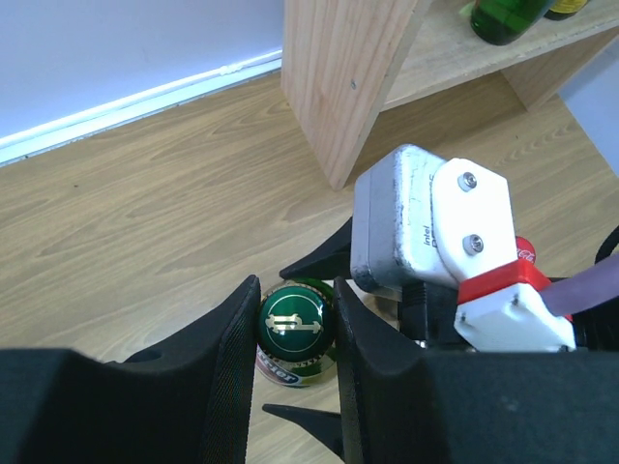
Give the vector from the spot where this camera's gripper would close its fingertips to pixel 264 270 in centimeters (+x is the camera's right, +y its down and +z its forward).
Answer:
(-6.0, 2.8, 38.1)

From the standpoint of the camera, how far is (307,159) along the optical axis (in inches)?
22.97

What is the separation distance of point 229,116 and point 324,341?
56.3cm

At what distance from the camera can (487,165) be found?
0.618 m

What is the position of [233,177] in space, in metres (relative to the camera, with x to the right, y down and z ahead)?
(-0.116, -0.088, 0.562)

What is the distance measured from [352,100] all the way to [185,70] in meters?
0.324

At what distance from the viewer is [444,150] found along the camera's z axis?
2.023 feet

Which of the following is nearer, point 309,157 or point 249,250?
point 249,250

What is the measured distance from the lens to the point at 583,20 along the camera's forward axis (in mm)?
434

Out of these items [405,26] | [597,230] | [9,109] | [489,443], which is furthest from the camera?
[597,230]

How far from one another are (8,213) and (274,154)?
37.6cm

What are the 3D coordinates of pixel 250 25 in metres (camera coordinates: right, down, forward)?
(-0.092, -0.315, 0.560)

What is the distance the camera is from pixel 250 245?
21.17 inches

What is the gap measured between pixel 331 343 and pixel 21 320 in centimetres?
55.2

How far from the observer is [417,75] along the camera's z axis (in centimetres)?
38.6

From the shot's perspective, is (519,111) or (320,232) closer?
(320,232)

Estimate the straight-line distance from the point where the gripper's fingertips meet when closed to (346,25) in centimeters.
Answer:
29.4

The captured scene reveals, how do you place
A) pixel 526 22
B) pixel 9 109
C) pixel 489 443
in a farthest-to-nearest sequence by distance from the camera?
pixel 9 109
pixel 526 22
pixel 489 443

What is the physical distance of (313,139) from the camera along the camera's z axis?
563mm

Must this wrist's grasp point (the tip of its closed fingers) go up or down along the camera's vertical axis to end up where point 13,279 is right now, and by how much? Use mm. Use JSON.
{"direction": "down", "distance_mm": 38}

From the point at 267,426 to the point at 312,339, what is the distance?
0.087 feet

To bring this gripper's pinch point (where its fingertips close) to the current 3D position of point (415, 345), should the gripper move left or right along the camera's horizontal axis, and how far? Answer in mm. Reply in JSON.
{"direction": "right", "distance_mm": 29}

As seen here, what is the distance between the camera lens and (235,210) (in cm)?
54.9

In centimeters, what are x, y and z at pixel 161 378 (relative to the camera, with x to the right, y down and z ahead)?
(-1.3, 1.2, 3.3)

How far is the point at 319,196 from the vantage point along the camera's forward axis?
569 mm

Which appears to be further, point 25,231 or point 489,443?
point 25,231

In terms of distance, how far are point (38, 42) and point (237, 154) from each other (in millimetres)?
268
